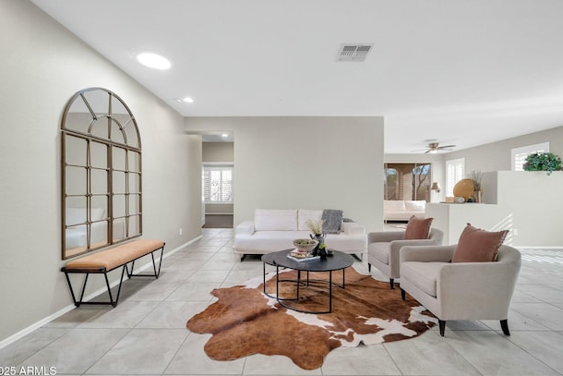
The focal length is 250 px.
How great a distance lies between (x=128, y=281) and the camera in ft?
11.4

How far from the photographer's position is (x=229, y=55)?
307 cm

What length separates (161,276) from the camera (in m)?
3.62

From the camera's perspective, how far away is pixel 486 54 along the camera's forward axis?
2902mm

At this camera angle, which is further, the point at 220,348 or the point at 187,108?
the point at 187,108

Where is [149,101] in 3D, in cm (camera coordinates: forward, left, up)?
(418, 213, 140)

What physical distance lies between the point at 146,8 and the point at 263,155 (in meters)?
3.43

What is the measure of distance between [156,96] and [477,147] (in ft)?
32.9

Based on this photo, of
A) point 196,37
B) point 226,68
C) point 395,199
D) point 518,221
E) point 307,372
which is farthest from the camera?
point 395,199

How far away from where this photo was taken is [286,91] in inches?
164

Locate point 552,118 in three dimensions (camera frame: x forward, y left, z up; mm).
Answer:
(5364, -5780, 1473)

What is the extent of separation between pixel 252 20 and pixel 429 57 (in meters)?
2.11

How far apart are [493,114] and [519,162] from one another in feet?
10.7

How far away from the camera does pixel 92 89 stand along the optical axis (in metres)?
2.93

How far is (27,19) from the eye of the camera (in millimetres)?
2225

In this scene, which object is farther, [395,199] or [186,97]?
[395,199]

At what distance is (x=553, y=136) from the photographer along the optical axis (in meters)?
6.11

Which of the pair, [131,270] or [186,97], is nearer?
[131,270]

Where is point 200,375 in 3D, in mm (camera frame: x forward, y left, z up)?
(1685, 536, -1248)

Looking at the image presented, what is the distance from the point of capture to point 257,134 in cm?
551

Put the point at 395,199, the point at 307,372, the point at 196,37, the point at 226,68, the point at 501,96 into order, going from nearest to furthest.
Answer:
the point at 307,372 → the point at 196,37 → the point at 226,68 → the point at 501,96 → the point at 395,199

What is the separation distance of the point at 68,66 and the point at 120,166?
1.23 meters

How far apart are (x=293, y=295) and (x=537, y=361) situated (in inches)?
81.7
